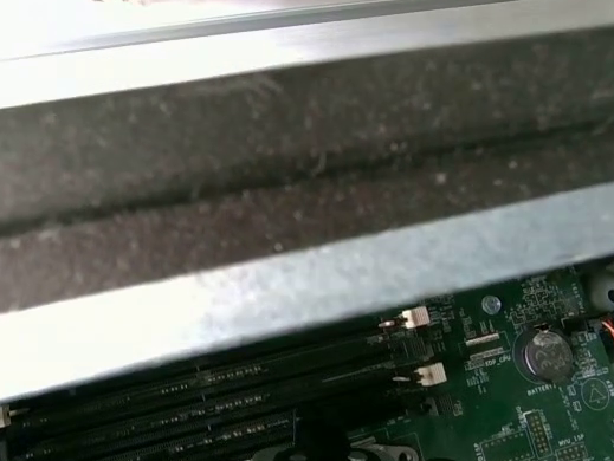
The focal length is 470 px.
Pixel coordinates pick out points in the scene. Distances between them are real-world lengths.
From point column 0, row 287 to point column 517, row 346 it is 19.8 centimeters.
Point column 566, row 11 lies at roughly 26.4 centimeters from the camera.
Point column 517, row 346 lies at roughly 19.1 centimeters from the camera.
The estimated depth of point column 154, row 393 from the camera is 16.3 centimeters.
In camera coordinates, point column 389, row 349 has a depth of 17.8 centimeters.
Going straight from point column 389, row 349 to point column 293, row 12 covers 17.0 centimeters.
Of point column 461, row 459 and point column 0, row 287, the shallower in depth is point column 0, row 287.
